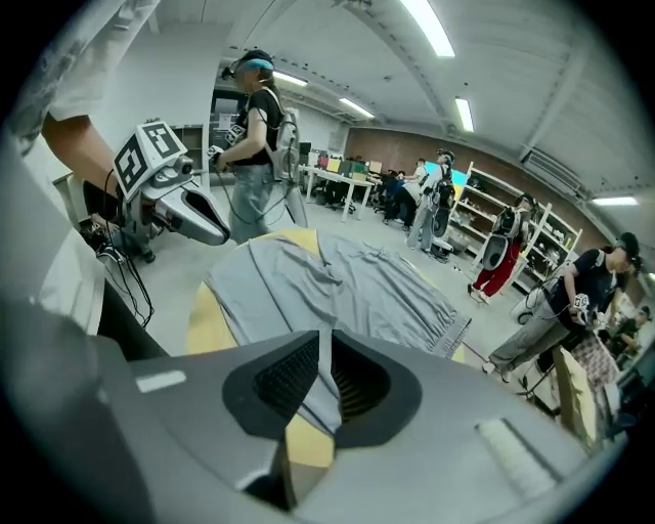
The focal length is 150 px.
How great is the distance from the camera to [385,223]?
329.3 cm

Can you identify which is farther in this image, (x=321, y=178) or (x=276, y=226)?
(x=321, y=178)

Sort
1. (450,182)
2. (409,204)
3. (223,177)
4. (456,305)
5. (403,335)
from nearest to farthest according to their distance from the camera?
1. (403,335)
2. (456,305)
3. (450,182)
4. (409,204)
5. (223,177)

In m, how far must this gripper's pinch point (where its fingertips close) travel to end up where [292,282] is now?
0.230

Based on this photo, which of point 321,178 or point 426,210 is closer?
point 426,210

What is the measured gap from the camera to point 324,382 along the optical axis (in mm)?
180

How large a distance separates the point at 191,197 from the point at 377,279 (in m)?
0.413

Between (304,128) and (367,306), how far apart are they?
598.7 centimetres

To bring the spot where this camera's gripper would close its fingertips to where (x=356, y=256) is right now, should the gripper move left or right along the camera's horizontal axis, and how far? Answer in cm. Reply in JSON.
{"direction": "right", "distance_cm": 9.6}

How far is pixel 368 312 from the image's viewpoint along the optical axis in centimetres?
29.0

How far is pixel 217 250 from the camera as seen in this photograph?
146.8cm

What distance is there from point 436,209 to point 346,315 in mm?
2528

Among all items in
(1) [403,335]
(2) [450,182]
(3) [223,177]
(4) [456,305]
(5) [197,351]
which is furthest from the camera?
(3) [223,177]

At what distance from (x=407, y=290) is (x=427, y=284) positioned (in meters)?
0.099

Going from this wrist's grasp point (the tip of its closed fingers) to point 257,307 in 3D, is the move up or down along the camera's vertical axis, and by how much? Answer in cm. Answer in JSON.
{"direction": "down", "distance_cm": 4.2}

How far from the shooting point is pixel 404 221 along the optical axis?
332.8cm

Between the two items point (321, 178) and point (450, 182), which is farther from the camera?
point (321, 178)

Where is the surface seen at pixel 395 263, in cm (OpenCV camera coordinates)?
(21.4, 2.5, 45.8)

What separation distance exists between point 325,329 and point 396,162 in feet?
17.888

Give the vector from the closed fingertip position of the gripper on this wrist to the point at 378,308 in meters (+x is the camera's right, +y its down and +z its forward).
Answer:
(0.113, 0.057, 0.196)

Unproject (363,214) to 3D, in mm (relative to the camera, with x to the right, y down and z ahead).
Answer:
(878, -976, 3546)

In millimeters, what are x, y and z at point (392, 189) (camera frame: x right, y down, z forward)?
(1615, -1616, 3476)

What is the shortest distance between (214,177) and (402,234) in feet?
16.722

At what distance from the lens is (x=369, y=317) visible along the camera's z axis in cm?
27.9

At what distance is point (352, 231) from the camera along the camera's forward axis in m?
2.534

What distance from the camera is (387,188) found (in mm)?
3516

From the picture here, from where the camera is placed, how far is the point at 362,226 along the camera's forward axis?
2831mm
